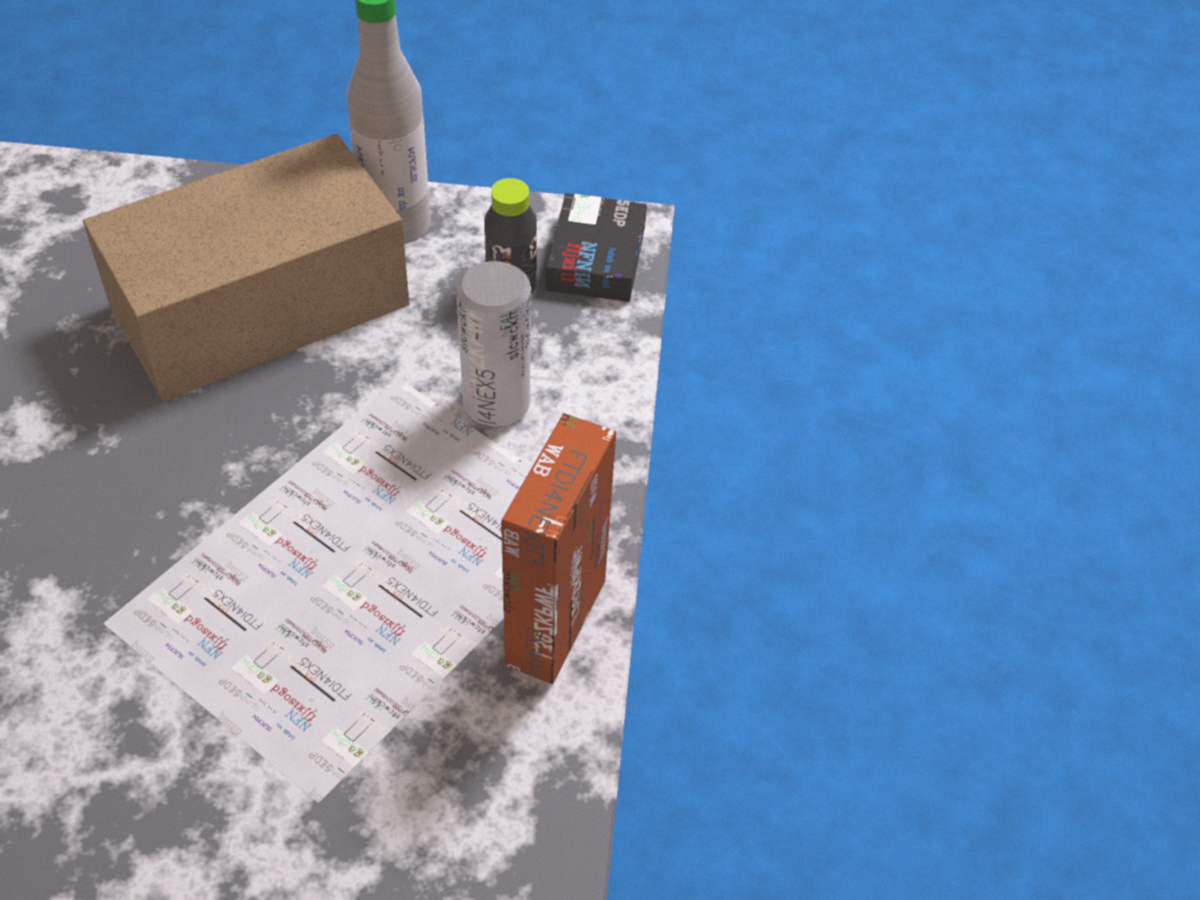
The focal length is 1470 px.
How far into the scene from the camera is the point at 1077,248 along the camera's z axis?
8.405ft

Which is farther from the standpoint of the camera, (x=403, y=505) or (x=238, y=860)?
(x=403, y=505)

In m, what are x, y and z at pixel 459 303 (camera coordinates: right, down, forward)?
(-0.101, -0.105, 1.053)

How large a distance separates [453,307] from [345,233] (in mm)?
126

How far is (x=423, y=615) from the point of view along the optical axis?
3.395 ft

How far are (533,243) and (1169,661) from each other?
4.220 feet

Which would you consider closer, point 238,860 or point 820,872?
point 238,860

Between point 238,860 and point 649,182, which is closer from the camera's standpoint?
point 238,860

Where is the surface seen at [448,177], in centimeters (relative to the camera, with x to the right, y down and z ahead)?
(-27.0, -48.5, 261.6)

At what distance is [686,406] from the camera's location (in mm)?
2303

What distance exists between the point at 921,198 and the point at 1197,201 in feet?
1.652

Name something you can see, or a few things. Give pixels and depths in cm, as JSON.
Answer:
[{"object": "box", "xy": [250, 264], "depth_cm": 110.9}, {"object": "bottle", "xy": [512, 228], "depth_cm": 117.1}]

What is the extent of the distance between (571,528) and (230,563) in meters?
0.297

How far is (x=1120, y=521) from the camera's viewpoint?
86.38 inches

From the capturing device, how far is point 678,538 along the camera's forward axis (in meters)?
2.144

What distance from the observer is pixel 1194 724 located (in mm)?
1985

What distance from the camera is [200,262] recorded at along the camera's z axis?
3.636 ft

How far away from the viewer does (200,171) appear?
4.317 ft
